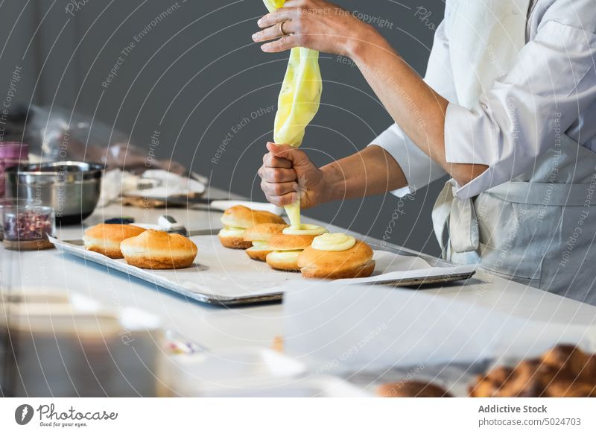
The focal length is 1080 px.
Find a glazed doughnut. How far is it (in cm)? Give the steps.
Pixel: (159, 250)
Edge pixels: (121, 249), (196, 252)
Span in pixels = √((196 − 121)² + (252 − 249)²) = 75 px
Real span ≈ 10.1 cm
Distance from the camera = focal length × real span / span in pixels = 1080 × 10.1 / 75 = 145.4 cm
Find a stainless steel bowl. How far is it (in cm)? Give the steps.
Pixel: (58, 187)
Edge pixels: (6, 178), (98, 193)
Span in pixels = √((98 − 6)² + (193 − 178)²) = 93 px
Real span ≈ 15.4 cm
Distance from the camera = focal length × real span / span in pixels = 1080 × 15.4 / 93 = 178.8 cm
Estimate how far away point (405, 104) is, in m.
1.442
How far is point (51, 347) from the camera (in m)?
1.224
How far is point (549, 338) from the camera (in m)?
1.258
